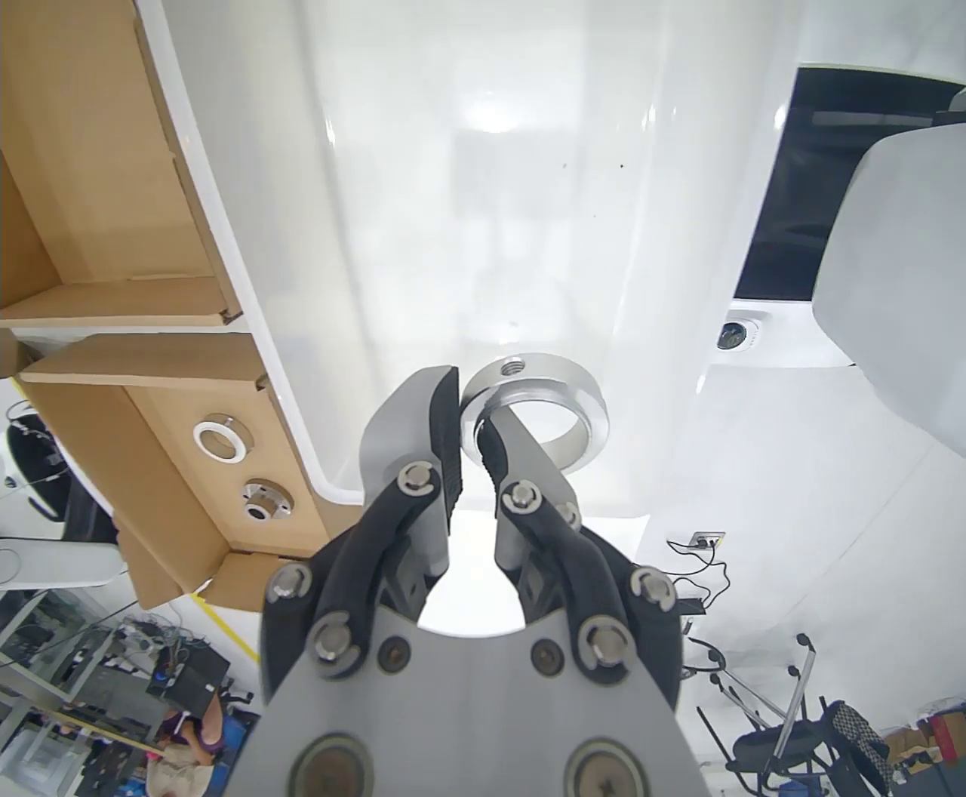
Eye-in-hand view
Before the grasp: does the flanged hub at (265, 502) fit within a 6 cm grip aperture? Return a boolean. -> True
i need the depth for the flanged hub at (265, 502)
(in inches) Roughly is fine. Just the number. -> 14
